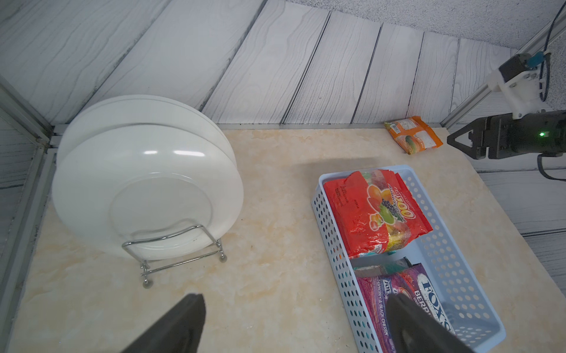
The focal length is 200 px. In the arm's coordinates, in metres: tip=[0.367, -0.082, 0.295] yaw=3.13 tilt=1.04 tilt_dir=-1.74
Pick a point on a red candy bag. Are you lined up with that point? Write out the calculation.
Red candy bag: pixel (374, 211)
Spot straight below the gripper: (248, 312)
Gap right in the picture ≈ 0.191 m
Gap up in the picture ≈ 0.136 m
Picture right, in the arm's axes = (cos(yaw), sin(yaw)) = (cos(3.13), sin(3.13)) = (-1.000, 0.012)
Picture up, in the arm's axes = (-sin(yaw), cos(yaw)) = (-0.012, -1.000)
Move = gap right · picture right + gap up · picture up = 0.191 · (-1.000, 0.012) + 0.136 · (-0.012, -1.000) = (-0.193, -0.134) m
Goal = tip + move = (0.367, -0.082) + (-0.193, -0.134) = (0.174, -0.216) m
Distance to move = √((-0.193)² + (-0.134)²) = 0.235 m
Lined up (within 0.02 m)? 0.235 ≥ 0.02, so no
